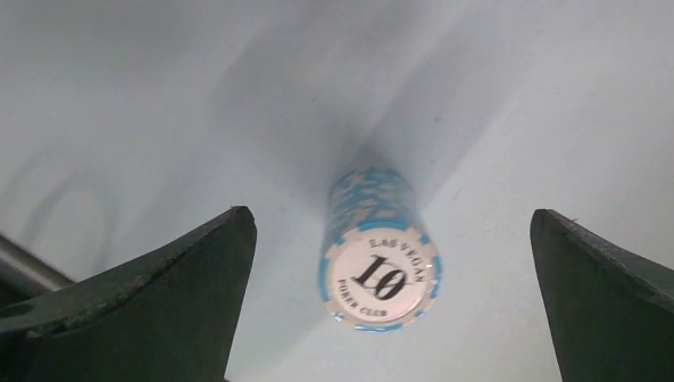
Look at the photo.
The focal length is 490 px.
Estimate the camera's range to the spot at pixel column 555, row 47.
A. 132 millimetres
B. 200 millimetres
Answer: B.
Which of the two, the spot at pixel column 622, row 334 or the spot at pixel column 640, row 218, is further from the camera?
A. the spot at pixel column 622, row 334
B. the spot at pixel column 640, row 218
Answer: B.
Say which is more distant from the camera: the spot at pixel column 637, row 113 or the spot at pixel column 588, row 339.
A. the spot at pixel column 588, row 339
B. the spot at pixel column 637, row 113
Answer: B.
I'd like the distance from the camera to the spot at pixel column 668, row 355.
A. 32 millimetres
B. 70 millimetres
C. 7 millimetres
D. 15 millimetres
Answer: B.
Estimate depth: the spot at pixel column 11, row 42.
A. 347 millimetres
B. 198 millimetres
Answer: B.
